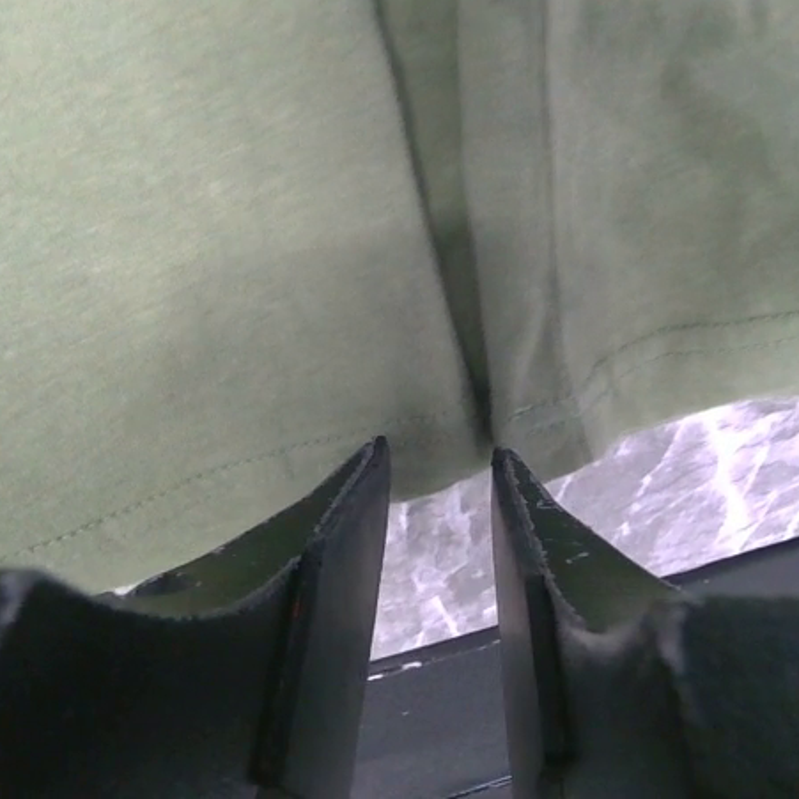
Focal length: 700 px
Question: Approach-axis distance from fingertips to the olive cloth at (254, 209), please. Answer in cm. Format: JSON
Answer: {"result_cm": 2.3}

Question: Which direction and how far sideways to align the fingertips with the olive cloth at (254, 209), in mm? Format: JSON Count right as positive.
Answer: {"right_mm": -33}

